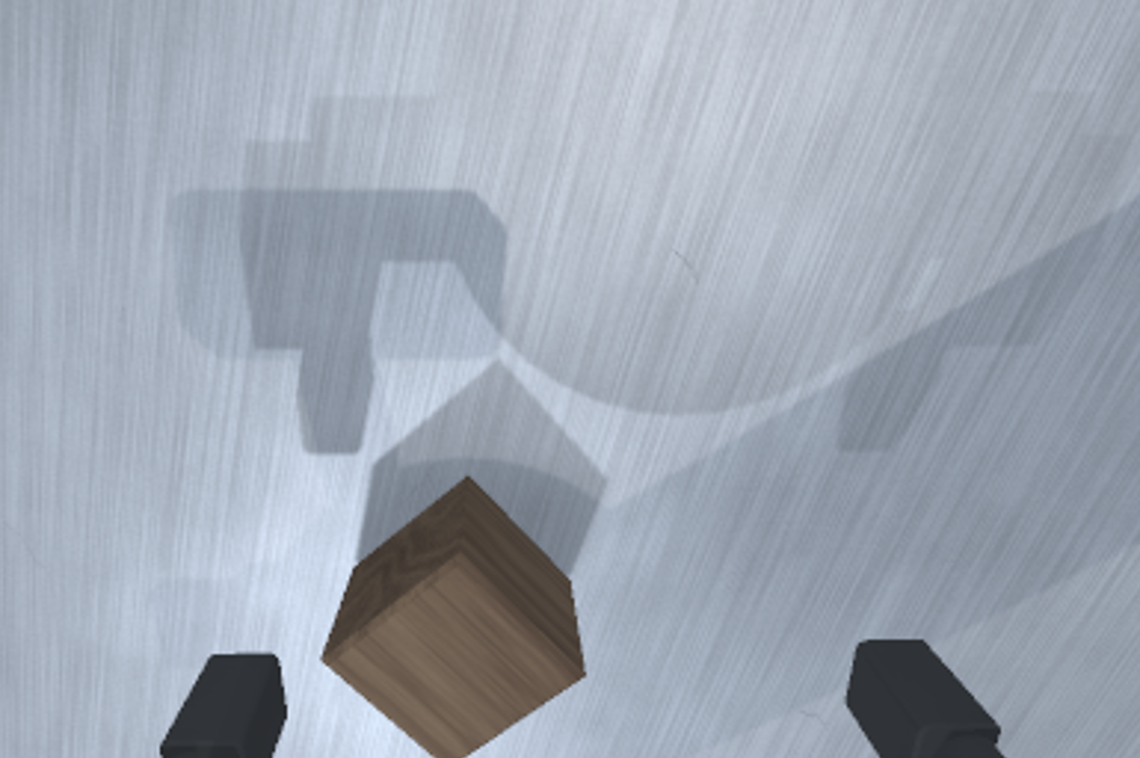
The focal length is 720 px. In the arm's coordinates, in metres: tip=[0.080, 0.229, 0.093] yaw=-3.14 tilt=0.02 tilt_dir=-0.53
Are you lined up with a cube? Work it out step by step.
Cube: pixel (457, 626)
Going straight down, the gripper lands at: (551, 551)
Offset right in the picture ≈ -0.017 m
Offset up in the picture ≈ 0.005 m, after correcting for the viewing angle (in raw pixels, the point is below the landing spot)
Picture right, in the arm's axes = (cos(yaw), sin(yaw)) = (cos(-3.14), sin(-3.14)) = (-1.000, -0.002)
Picture up, in the arm's axes = (-sin(yaw), cos(yaw)) = (0.002, -1.000)
Move = offset right × picture right + offset up × picture up = -0.017 × (-1.000, -0.002) + 0.005 × (0.002, -1.000) = (0.017, -0.005) m
Target = tip + move = (0.080, 0.229) + (0.017, -0.005) = (0.097, 0.224) m
Length of the move = √(0.017² + (-0.005)²) = 0.018 m
Lined up (within 0.02 m)? 0.018 < 0.02, so yes
